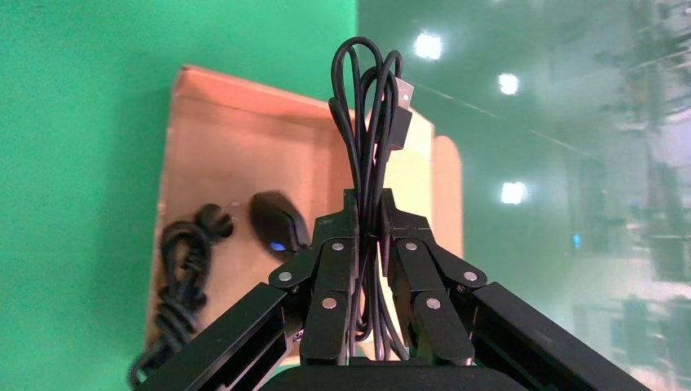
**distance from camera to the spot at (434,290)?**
Its depth is about 93 millimeters.

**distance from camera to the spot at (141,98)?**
Its depth is about 298 millimeters.

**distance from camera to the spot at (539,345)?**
Its depth is about 77 millimeters.

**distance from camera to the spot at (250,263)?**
Its depth is about 331 millimeters.

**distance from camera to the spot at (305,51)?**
Its depth is about 399 millimeters.

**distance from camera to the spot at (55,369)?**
Its depth is about 247 millimeters.

